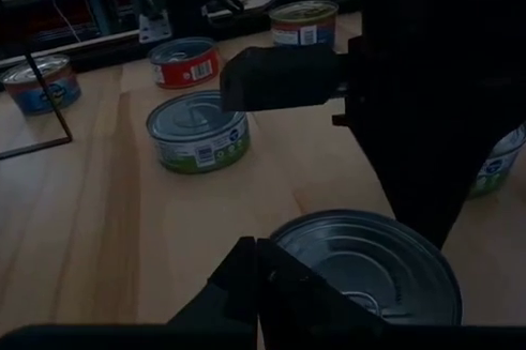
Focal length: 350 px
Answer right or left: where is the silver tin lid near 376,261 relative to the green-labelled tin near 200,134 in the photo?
right

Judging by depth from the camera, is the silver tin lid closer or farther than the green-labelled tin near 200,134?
closer

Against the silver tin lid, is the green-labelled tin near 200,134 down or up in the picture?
up

